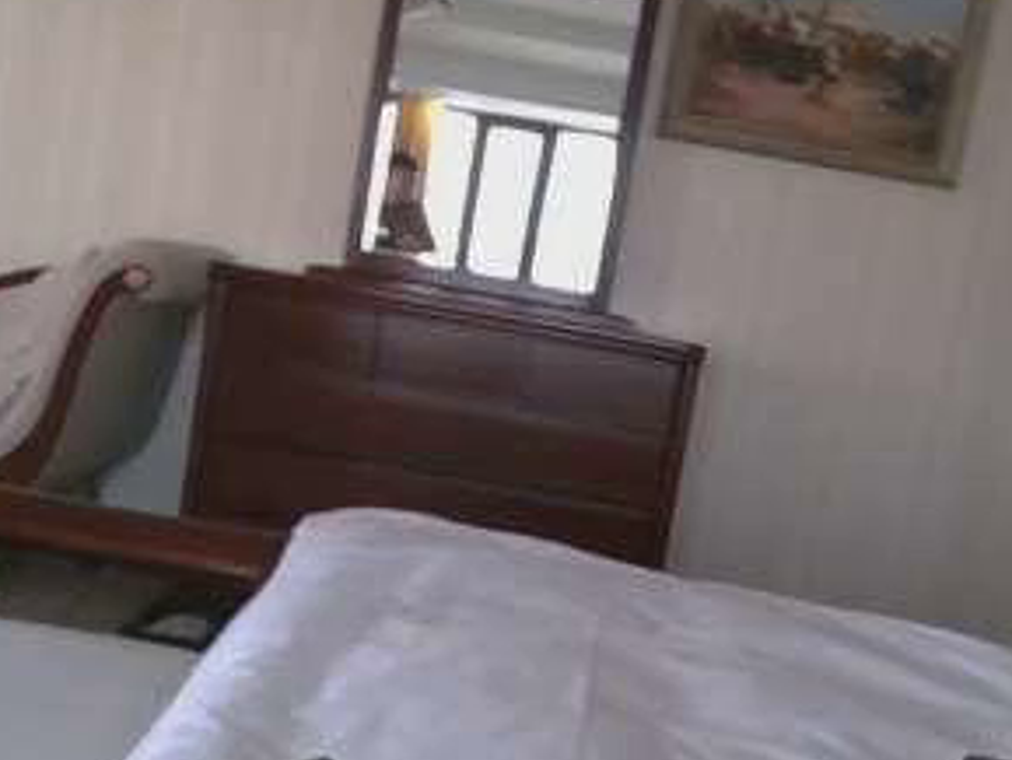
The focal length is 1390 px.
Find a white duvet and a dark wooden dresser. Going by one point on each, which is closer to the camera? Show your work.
White duvet: pixel (551, 723), depth ≈ 107.6 cm
Dark wooden dresser: pixel (348, 383), depth ≈ 324.5 cm
Comparison: 107.6 < 324.5
Closer: white duvet
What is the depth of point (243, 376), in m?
3.240
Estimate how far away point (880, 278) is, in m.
3.684
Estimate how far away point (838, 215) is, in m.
3.663
